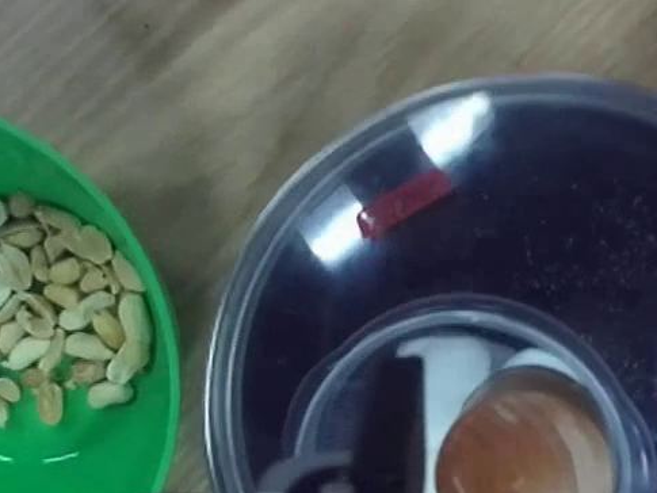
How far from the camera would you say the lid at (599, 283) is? about 22.9 centimetres
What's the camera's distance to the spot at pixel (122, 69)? about 34.6 centimetres
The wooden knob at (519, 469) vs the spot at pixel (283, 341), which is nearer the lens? the wooden knob at (519, 469)
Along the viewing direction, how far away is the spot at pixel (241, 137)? about 33.7 centimetres
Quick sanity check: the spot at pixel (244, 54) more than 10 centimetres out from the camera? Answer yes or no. yes
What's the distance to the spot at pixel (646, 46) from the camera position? about 30.0 centimetres
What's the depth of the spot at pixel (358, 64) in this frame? about 32.4 centimetres
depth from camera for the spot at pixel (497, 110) about 22.1 centimetres
